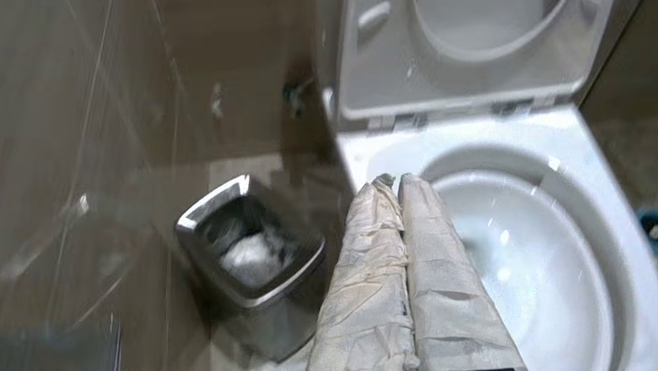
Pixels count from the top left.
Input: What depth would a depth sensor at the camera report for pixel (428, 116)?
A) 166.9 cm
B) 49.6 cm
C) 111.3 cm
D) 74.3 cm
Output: D
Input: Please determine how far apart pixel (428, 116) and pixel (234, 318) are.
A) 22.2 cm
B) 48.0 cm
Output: B
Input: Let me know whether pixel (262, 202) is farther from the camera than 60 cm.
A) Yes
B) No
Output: A
